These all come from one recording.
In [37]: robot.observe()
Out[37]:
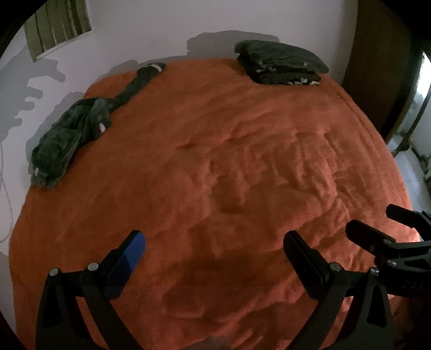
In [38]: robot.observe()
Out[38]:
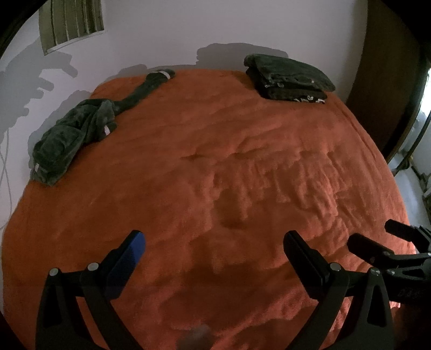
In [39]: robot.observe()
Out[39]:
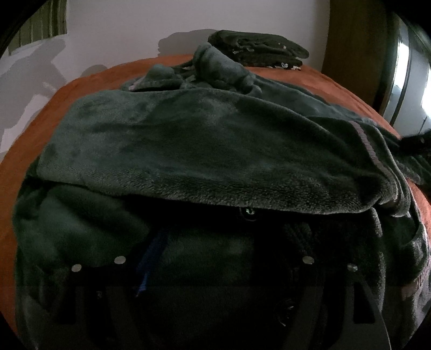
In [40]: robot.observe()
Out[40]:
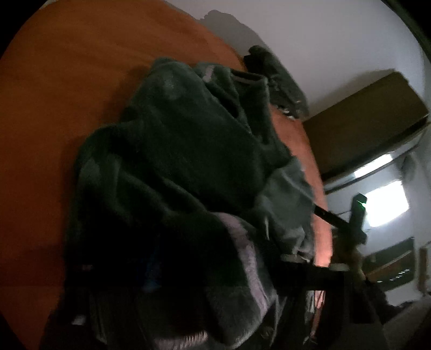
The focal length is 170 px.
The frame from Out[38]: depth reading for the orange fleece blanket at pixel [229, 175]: 0.372 m
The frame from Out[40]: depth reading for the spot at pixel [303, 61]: 0.797 m
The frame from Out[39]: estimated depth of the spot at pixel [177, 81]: 0.225 m
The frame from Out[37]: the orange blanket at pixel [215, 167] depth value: 0.363 m
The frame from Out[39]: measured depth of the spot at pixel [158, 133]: 0.137 m
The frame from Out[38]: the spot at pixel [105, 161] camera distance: 0.391 m
